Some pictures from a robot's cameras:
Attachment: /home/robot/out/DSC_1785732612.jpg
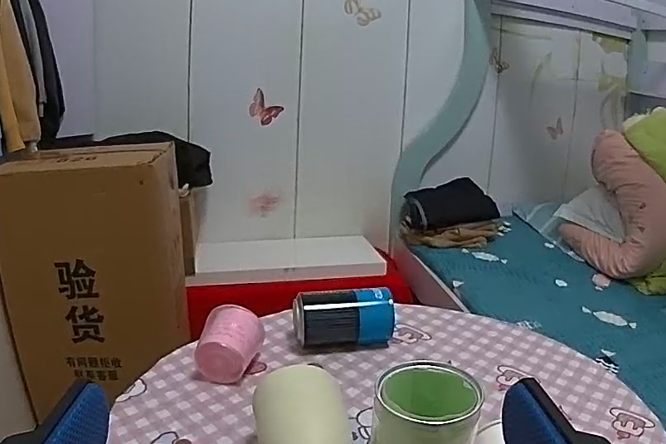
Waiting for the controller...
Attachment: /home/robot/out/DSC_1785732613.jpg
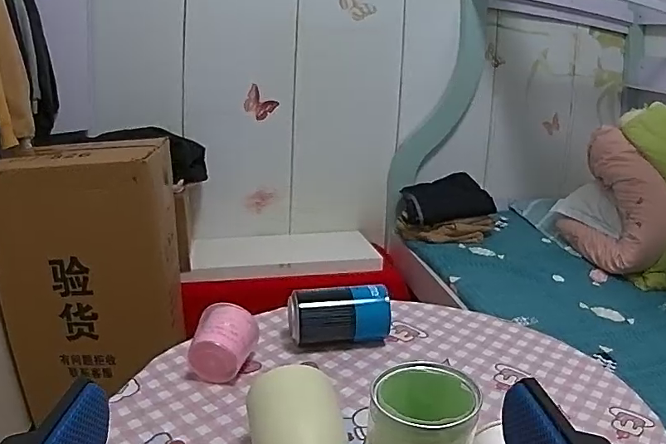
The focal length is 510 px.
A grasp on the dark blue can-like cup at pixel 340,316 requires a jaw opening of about 7.1 centimeters.
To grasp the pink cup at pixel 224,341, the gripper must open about 6.3 centimeters.
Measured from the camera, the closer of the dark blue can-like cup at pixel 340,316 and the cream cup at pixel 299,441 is the cream cup.
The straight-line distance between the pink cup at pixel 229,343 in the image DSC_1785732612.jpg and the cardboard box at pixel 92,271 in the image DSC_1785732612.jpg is 75.3 centimeters.
